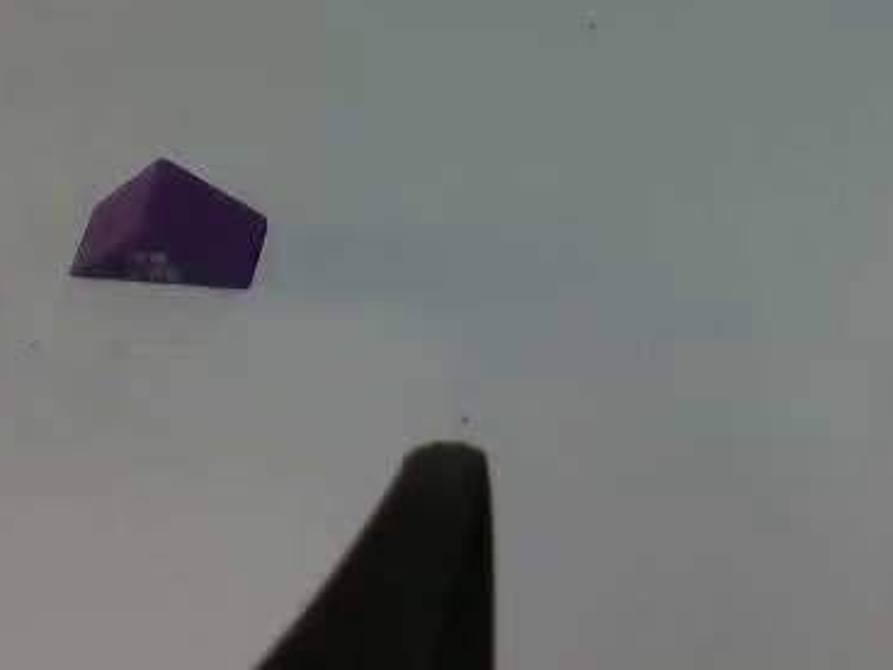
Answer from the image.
* **the triangular block longest visible dimension:** 5.8 centimetres
* **the triangular block width, estimated:** 3.8 centimetres
* **sensor-to-triangular block distance:** 45.8 centimetres
